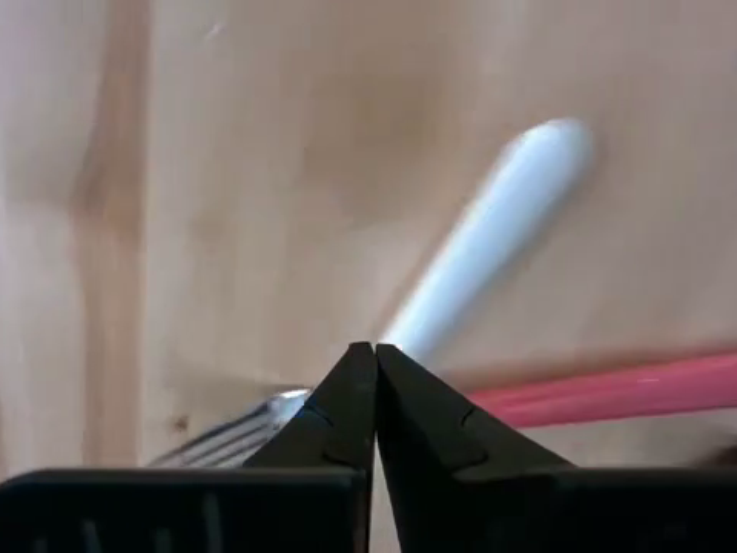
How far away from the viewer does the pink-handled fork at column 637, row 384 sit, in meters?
0.146 m
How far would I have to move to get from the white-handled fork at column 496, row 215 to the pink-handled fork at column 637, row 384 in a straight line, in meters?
0.065 m
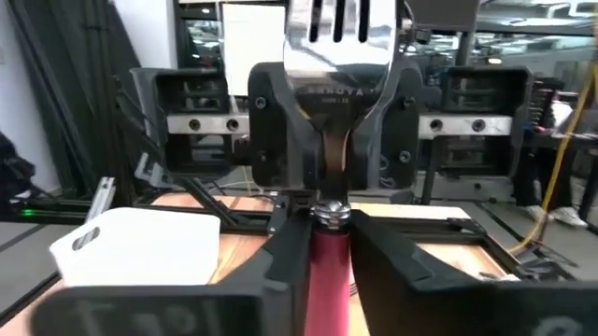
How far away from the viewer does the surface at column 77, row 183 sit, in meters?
2.609 m
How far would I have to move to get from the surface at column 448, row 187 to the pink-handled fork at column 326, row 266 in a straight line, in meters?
3.528 m
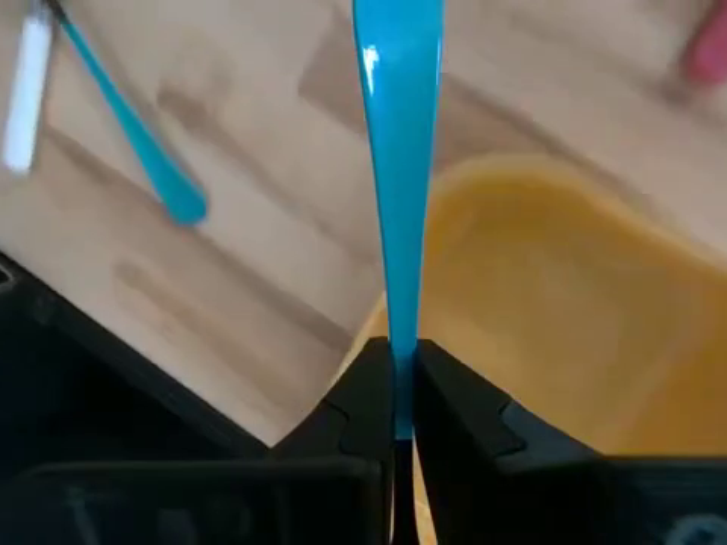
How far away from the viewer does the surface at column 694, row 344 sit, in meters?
0.211 m
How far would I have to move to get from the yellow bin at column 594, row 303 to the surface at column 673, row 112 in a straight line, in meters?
0.083 m
